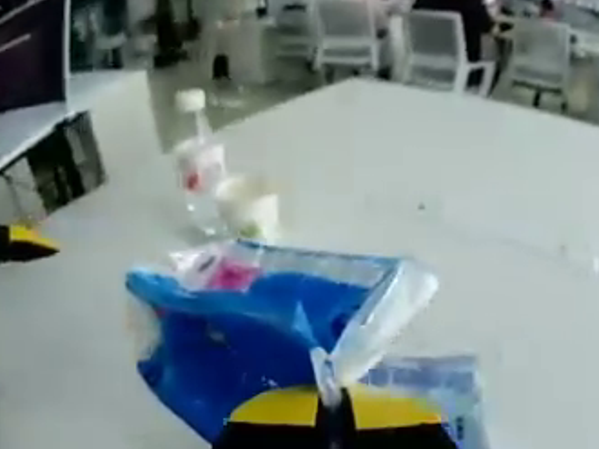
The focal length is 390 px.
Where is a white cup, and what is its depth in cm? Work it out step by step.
Pixel: (255, 224)
Opposite edges: (218, 208), (278, 208)
Apparent span = 278 - 218 = 60 px
Real span: about 6.2 cm
Depth = focal length * real span / apparent span = 390 * 6.2 / 60 = 40.3 cm
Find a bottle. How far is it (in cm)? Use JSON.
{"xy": [198, 155], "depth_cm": 41.2}
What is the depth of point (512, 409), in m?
0.244
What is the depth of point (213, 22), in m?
4.636
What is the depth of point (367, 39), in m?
2.599
